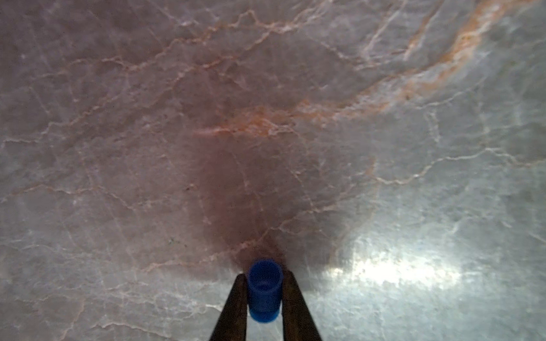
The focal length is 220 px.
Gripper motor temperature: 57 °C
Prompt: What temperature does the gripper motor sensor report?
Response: The gripper motor temperature is 57 °C.

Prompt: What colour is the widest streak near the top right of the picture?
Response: The widest streak is orange-brown.

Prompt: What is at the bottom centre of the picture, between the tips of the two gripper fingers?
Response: It is a small blue cylindrical object that looks like a stopper or a short tube.

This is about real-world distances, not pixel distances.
Prompt: How far is the point at (165, 210) from the point at (321, 170)? Tell me briefly.
Response: Approximately 71 mm.

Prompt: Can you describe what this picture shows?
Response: Two dark gripper fingers are at a small blue cylindrical object above a grey, marble-like surface with orange and pale veins and a bright reflection at the lower right.

Prompt: Estimate the real-world distance between the tiny bright blue plug-shaped stopper at (264, 290) and the point at (484, 245). Tell me briefly.
Response: That's roughly 87 mm.

